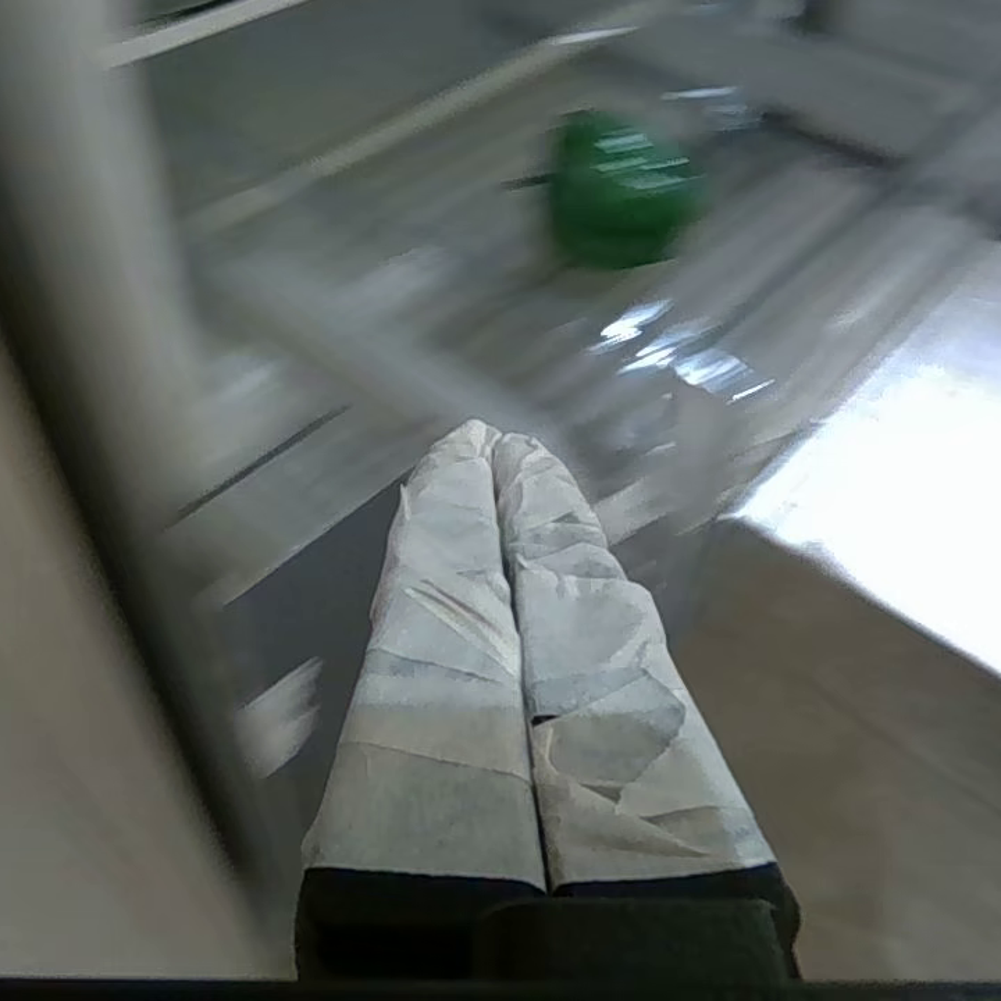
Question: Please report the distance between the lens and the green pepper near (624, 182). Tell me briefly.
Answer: About 51.4 cm.

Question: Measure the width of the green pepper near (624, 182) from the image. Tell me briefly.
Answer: Close to 8.4 cm.

